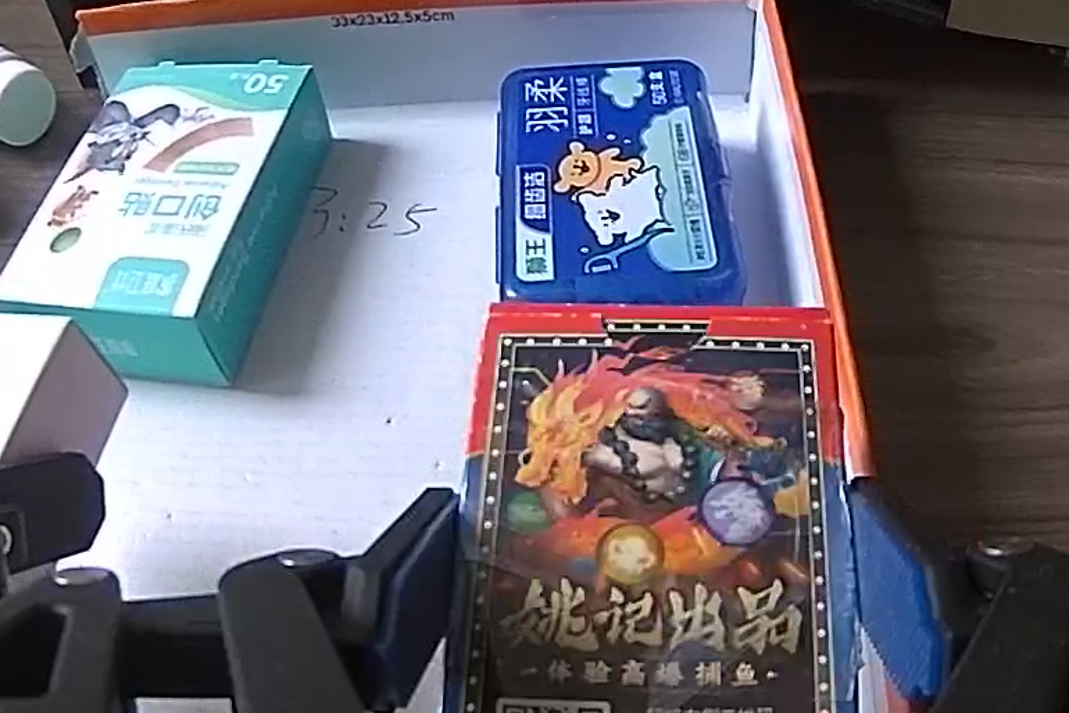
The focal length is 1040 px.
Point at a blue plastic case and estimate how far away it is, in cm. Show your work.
Pixel: (612, 166)
Endpoints: (500, 182), (725, 182)
Size in the image = 725 - 500 = 225 px
True size: about 5.8 cm
Depth = focal length * true size / size in the image = 1040 * 5.8 / 225 = 26.8 cm
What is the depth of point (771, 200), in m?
0.29
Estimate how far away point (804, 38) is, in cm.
36.4
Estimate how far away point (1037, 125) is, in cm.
33.0
